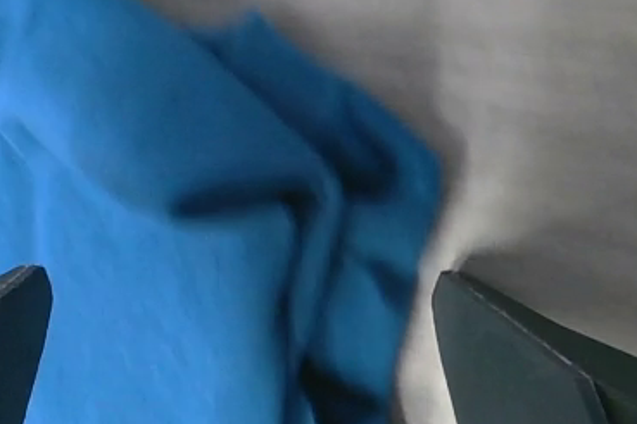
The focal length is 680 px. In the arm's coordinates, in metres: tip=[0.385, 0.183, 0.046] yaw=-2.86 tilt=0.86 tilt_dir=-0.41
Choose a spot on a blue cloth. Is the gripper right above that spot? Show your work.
Blue cloth: pixel (221, 205)
Spot straight below the gripper: (252, 277)
Gap right in the image ≈ -0.009 m
Gap up in the image ≈ 0.014 m
Image right, in the arm's axes = (cos(yaw), sin(yaw)) = (cos(-2.86), sin(-2.86)) = (-0.961, -0.278)
Image up, in the arm's axes = (-sin(yaw), cos(yaw)) = (0.278, -0.961)
Move = gap right × image right + gap up × image up = -0.009 × (-0.961, -0.278) + 0.014 × (0.278, -0.961) = (0.013, -0.011) m
New position = tip + move = (0.385, 0.183) + (0.013, -0.011) = (0.398, 0.172) m
Distance to move = √(0.013² + (-0.011)²) = 0.017 m
Lined up (within 0.02 m)? 0.017 < 0.02, so yes
